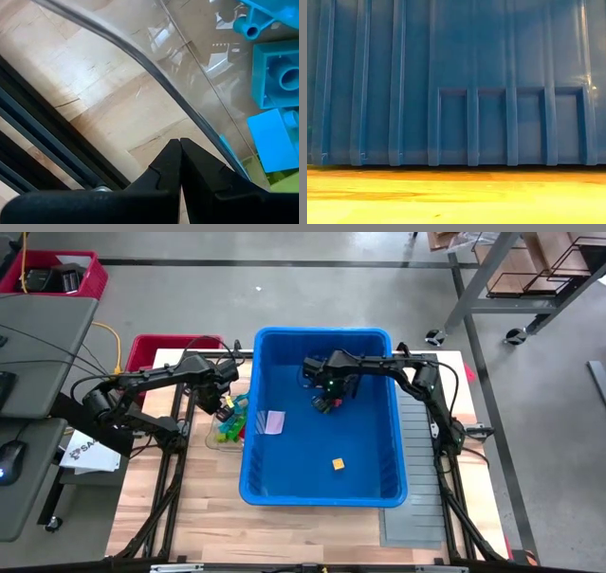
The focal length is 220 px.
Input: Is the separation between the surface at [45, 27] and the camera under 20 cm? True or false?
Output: True.
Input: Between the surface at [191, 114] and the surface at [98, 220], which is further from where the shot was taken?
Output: Between the surface at [98, 220] and the surface at [191, 114], the greater distance from the camera belongs to the surface at [191, 114].
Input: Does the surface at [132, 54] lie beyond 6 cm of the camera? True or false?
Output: True.
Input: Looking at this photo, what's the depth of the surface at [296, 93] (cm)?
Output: The surface at [296, 93] appears at a camera distance of 12.0 cm.
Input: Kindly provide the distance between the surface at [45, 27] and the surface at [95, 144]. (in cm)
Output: The distance separating the surface at [45, 27] and the surface at [95, 144] is roughly 8.8 cm.
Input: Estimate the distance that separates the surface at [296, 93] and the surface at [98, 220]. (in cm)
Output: A string stretched from the surface at [296, 93] to the surface at [98, 220] would measure 12.6 cm.
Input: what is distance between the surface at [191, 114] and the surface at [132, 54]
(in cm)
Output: The distance separating the surface at [191, 114] and the surface at [132, 54] is roughly 5.7 cm.
